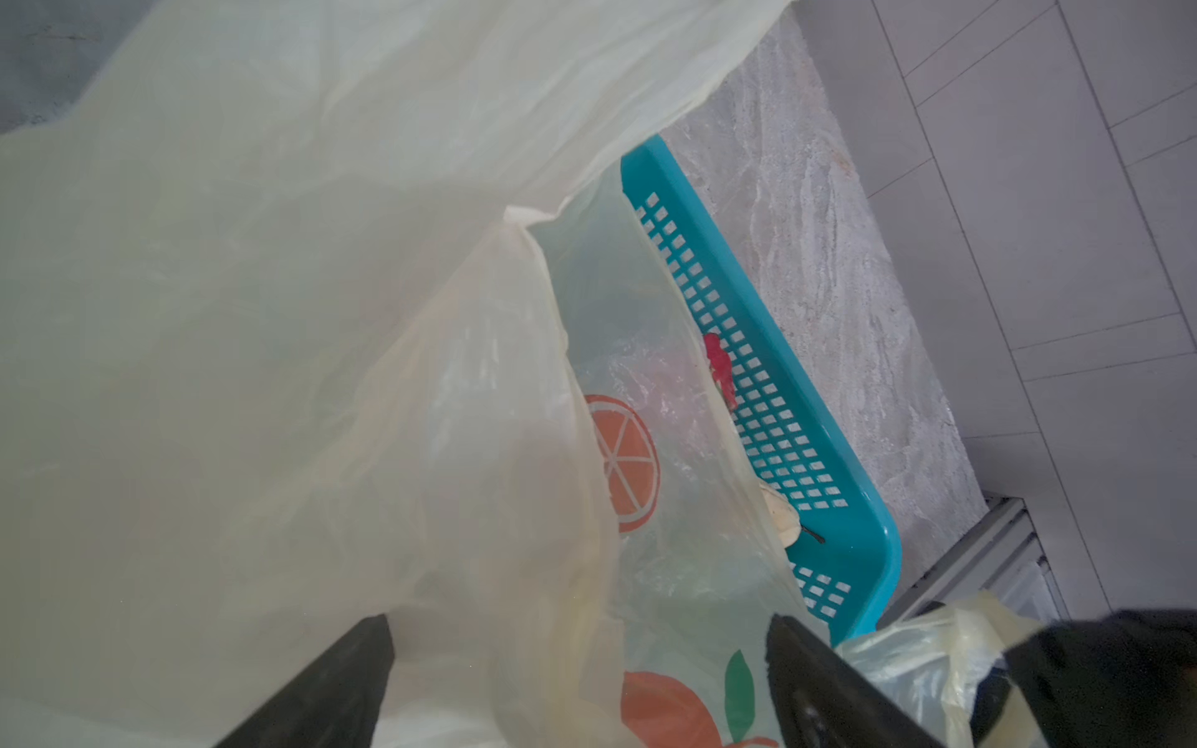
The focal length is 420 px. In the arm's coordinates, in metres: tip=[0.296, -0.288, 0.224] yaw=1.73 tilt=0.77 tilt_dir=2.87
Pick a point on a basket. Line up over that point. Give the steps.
Basket: at (795, 445)
Going straight down, the gripper lands at: (471, 533)
Offset right in the image: about 0.234 m
Offset up in the image: about 0.058 m
Image right, in the arm's axes = (cos(yaw), sin(yaw)) = (cos(1.73), sin(1.73)) = (-0.159, 0.987)
Image up, in the arm's axes = (-sin(yaw), cos(yaw)) = (-0.987, -0.159)
Move = offset right * image right + offset up * image up = 0.234 * (-0.159, 0.987) + 0.058 * (-0.987, -0.159) = (-0.094, 0.222) m
Goal = tip + move = (0.296, -0.288) + (-0.094, 0.222) = (0.202, -0.066) m
Distance to move = sqrt((-0.094)^2 + 0.222^2) = 0.241 m
Already lined up (within 0.02 m)? 0.241 >= 0.02, so no
